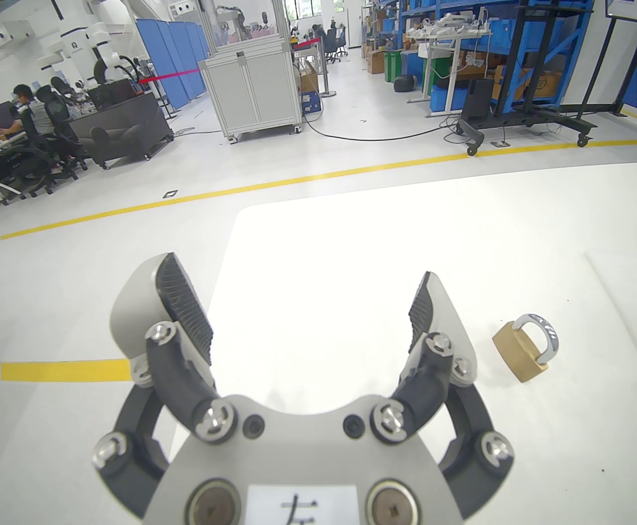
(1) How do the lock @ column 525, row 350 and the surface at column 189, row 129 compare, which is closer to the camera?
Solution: The lock @ column 525, row 350
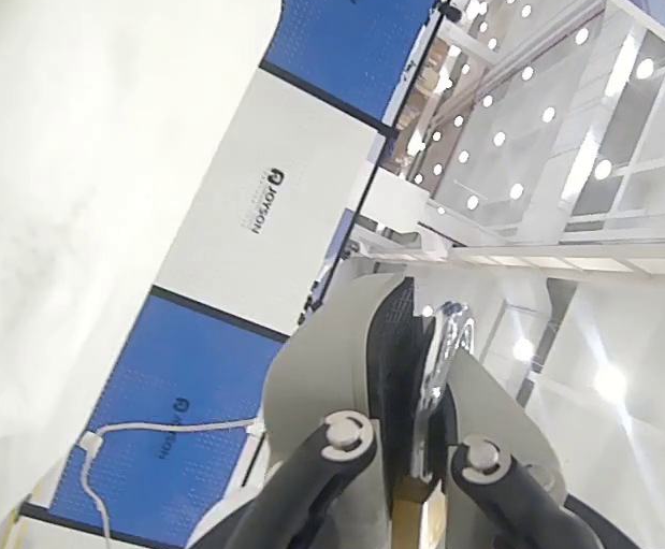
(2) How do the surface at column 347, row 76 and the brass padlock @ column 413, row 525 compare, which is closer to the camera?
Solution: The brass padlock @ column 413, row 525
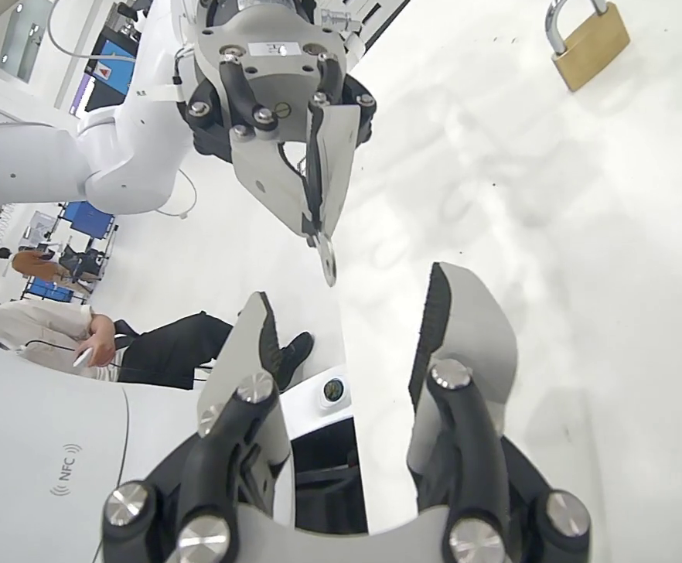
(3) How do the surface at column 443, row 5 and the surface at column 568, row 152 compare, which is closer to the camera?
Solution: The surface at column 568, row 152
